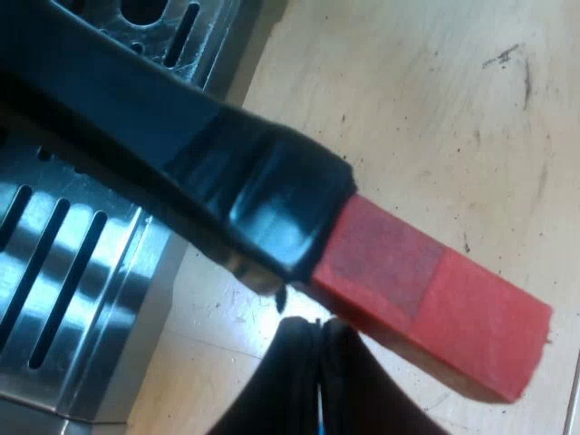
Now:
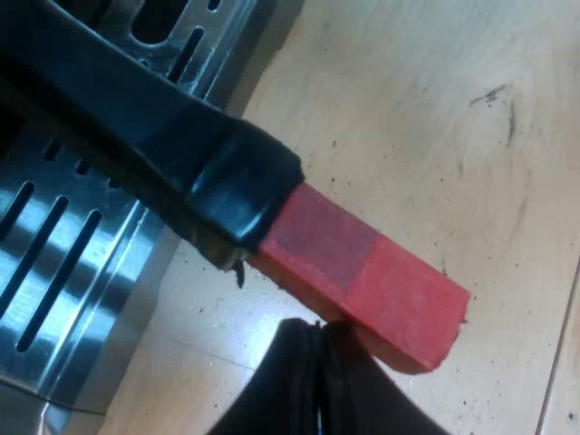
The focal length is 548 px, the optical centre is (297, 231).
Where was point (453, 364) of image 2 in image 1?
hidden
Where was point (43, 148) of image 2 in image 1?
[37, 147]
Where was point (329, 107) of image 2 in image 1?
[335, 80]
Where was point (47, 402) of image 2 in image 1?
[67, 420]
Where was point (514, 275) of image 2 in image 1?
[539, 246]
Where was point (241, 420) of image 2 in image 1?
on the gripper
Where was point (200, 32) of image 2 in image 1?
[196, 7]
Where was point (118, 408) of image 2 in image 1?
[139, 413]
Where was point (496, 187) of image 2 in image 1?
[515, 153]
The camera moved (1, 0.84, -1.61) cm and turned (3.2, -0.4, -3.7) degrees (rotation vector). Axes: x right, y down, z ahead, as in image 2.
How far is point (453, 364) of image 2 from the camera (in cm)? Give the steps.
Same point in image 1: hidden, so can't triangulate
Depth ≈ 31.6 cm
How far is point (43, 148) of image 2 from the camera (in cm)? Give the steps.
Same point in image 1: (37, 147)
Lens distortion: small
Corrected for the turn = (37, 147) rotated by (-3.2, 0.4, 3.7) degrees = (49, 162)
Disparity in y = 162 - 148 = 14 px
Pixels from centre = 162 - 231 = -69 px
Depth = (focal length * move down - pixels from centre * move ahead) / disparity = (548 * 0.84 - (-69) * (-1.61)) / 14 = (460.32 - 111.09) / 14 = 349.23 / 14 = 24.9 cm
